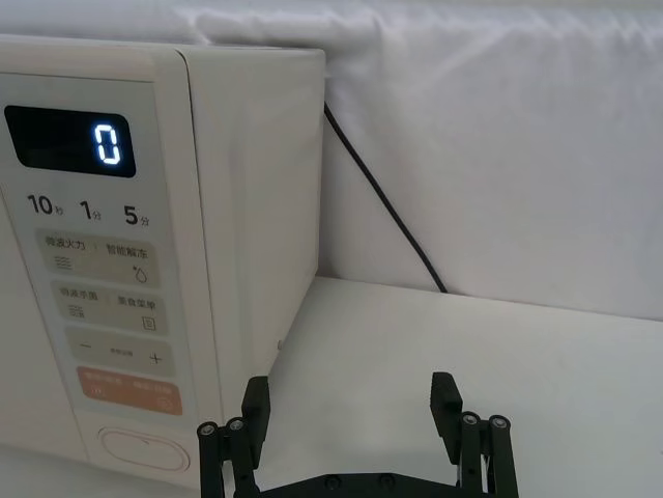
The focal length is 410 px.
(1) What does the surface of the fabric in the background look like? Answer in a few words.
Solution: Smooth with soft wrinkles
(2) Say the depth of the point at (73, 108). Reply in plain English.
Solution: Judging by eye, the point at (73, 108) is 148 mm from the camera.
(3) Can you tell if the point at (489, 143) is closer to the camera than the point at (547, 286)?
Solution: yes
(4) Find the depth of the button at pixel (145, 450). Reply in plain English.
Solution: The button at pixel (145, 450) is at a depth of 232 mm.
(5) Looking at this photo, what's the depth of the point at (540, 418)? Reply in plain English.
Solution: In camera coordinates, the point at (540, 418) has a depth of 320 mm.
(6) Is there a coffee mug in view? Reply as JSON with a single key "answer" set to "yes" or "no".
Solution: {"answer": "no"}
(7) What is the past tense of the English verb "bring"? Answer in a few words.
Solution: Brought
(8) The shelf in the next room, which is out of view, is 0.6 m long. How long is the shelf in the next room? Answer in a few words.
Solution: 0.6 m
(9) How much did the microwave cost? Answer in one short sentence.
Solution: The photo doesn't show what the microwave cost, so I can't tell.
